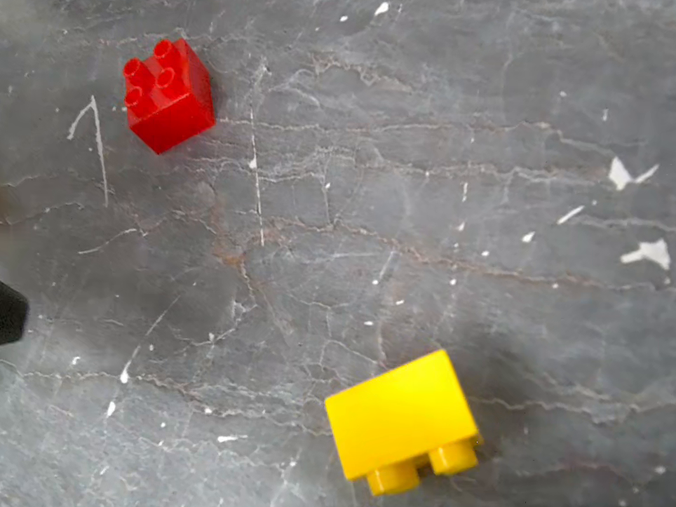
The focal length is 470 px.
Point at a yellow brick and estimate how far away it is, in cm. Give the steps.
Position in the image: (400, 426)
Edges: (338, 456), (467, 404)
Size in pixels = √((467 − 338)² + (456 − 404)²) = 139 px
Physical size ≈ 3.2 cm
Depth = focal length × physical size ÷ size in pixels = 470 × 3.2 ÷ 139 = 10.8 cm
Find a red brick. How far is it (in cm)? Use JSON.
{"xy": [167, 92], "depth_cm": 19.0}
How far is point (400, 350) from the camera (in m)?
0.146
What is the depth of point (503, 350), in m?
0.136
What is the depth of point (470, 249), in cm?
14.8
